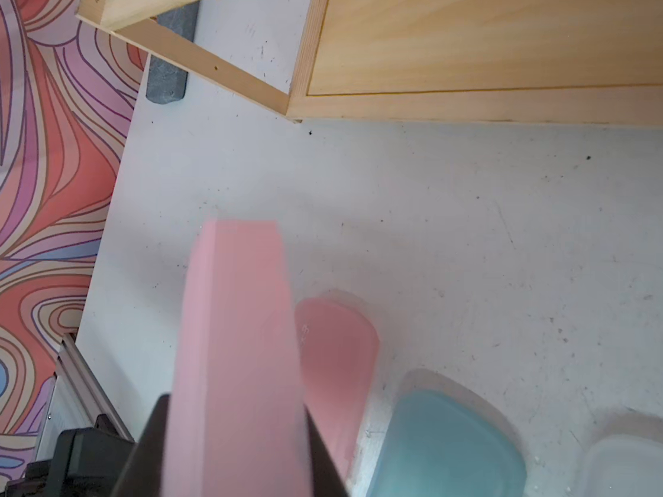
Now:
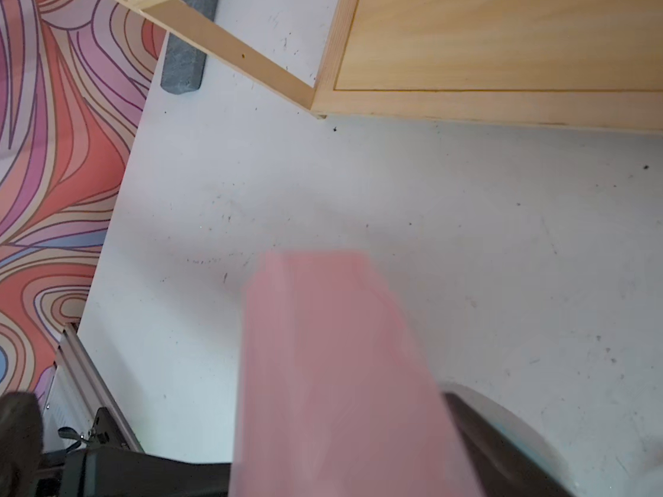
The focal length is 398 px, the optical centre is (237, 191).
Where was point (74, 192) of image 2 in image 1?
[67, 204]
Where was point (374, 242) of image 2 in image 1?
[349, 240]
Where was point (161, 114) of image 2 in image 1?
[147, 124]
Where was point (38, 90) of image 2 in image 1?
[27, 107]
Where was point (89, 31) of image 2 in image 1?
[75, 46]
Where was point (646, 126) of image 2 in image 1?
[581, 120]
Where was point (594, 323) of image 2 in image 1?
[548, 306]
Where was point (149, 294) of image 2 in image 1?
[143, 300]
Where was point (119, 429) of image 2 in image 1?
[118, 435]
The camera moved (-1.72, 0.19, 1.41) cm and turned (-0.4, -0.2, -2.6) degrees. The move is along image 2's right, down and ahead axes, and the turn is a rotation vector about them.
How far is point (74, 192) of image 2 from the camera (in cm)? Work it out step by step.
In image 1: (67, 204)
Lens distortion: small
Without the rotation = (67, 204) rotated by (0.4, 0.2, 2.6) degrees = (68, 194)
Disparity in x = 68 - 74 = -6 px, too small to triangulate
Depth ≈ 69.3 cm
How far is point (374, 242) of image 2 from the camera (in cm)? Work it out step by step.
In image 1: (349, 240)
Lens distortion: small
Without the rotation = (349, 240) rotated by (0.4, 0.2, 2.6) degrees = (348, 242)
Disparity in x = 348 - 374 = -26 px
Pixels from centre = 348 - 237 = 111 px
Depth = (focal length × move right - pixels from centre × move ahead) / disparity = (398 × (-1.72) - 111 × 1.41) / (-26) = (-684.56 - 156.51) / (-26) = -841.07 / (-26) = 32.3 cm
